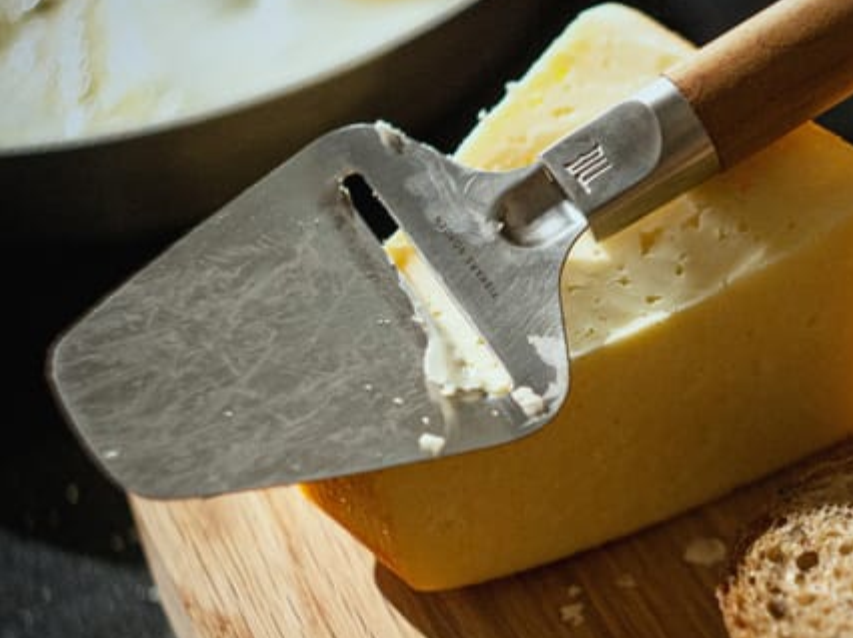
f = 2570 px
Estimate the real-world distance between the block of cheese @ 657,337 and pixel 355,311. Roughly is fine.
2 in

How far is the cheese slicer @ 473,257 from pixel 237,583? Roughly is fine.
4 in

depth from camera for pixel 355,311
Roughly is fine.
19 in

How much distance separates the camera from the stainless steel blade? Roughly is fine.
19 in

please estimate depth for the cheese slicer
Roughly is fine.
19 in

